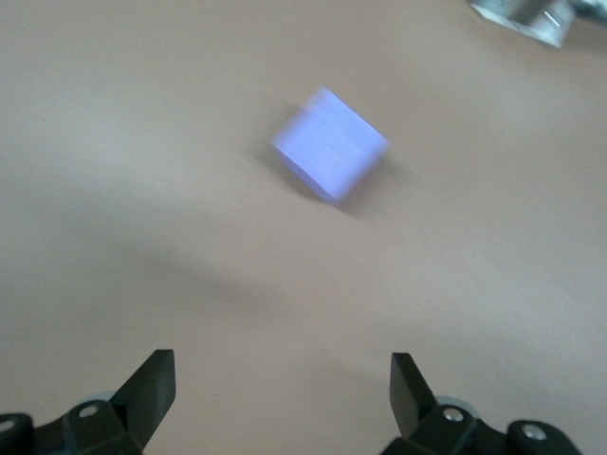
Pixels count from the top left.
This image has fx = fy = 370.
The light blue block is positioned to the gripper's right.
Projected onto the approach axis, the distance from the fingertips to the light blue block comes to 126 mm.
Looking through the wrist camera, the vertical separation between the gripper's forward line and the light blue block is 118 mm up.
